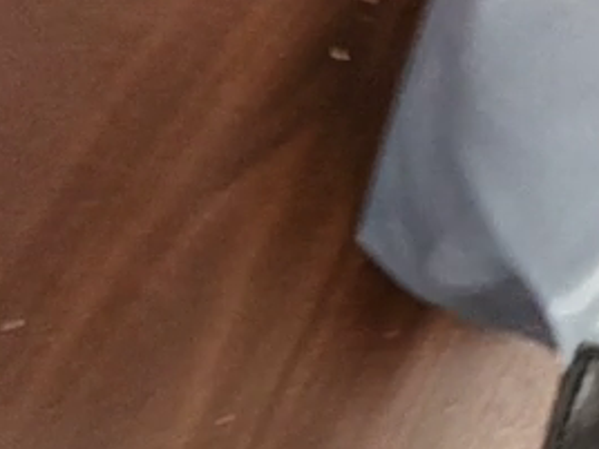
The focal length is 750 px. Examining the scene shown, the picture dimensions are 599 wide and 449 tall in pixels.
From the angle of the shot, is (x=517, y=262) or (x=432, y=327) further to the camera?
(x=432, y=327)

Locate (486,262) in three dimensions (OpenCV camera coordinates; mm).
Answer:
(38, 8, 151)

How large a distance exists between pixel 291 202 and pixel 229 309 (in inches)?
1.47

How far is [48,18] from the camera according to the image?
9.20 inches

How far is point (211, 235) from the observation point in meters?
0.227

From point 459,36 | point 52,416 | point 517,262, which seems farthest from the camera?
point 52,416

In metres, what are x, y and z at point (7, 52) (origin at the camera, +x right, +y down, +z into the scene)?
(-0.096, -0.056, 0.231)

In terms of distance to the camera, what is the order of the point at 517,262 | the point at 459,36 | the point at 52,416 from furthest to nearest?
the point at 52,416
the point at 459,36
the point at 517,262

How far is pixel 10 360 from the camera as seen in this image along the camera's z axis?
0.718 feet

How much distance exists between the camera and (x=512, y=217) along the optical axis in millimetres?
144

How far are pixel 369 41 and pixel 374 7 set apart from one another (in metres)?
0.012

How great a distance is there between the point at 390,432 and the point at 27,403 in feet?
0.367

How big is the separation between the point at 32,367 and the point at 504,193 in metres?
0.151

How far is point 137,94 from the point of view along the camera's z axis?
23.1 centimetres

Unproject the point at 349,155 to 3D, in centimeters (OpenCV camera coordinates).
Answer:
(1.5, -2.1, 23.2)

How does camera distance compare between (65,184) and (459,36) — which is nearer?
(459,36)

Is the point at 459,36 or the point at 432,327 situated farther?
the point at 432,327

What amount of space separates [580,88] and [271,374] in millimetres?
124

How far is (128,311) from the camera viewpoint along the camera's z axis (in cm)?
22.3

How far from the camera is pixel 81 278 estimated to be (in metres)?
0.223

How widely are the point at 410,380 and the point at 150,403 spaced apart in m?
0.079

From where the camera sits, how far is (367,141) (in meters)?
0.233

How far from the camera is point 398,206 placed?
0.187 metres
